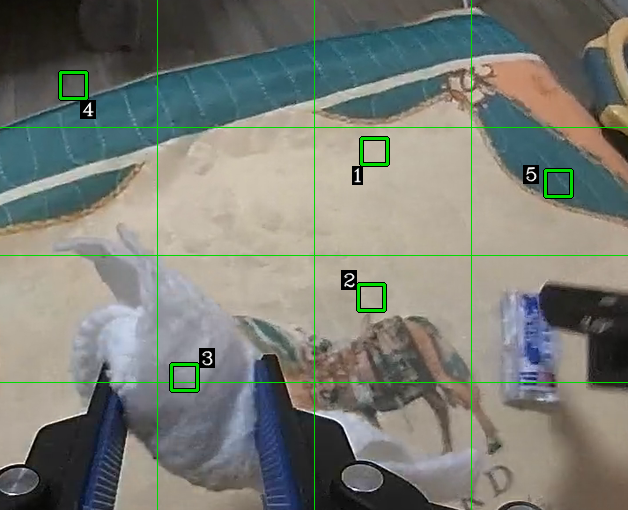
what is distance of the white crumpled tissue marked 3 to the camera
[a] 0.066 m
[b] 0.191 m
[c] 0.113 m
[c]
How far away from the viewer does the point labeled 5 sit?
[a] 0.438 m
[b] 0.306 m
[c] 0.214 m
[b]
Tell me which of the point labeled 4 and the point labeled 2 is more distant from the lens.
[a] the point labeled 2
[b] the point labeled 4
[b]
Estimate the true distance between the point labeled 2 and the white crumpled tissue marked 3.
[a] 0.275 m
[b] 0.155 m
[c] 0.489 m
[b]
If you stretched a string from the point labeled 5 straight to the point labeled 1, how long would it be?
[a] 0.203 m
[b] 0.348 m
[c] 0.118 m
[c]
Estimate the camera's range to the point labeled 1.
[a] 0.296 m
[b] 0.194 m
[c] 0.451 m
[a]
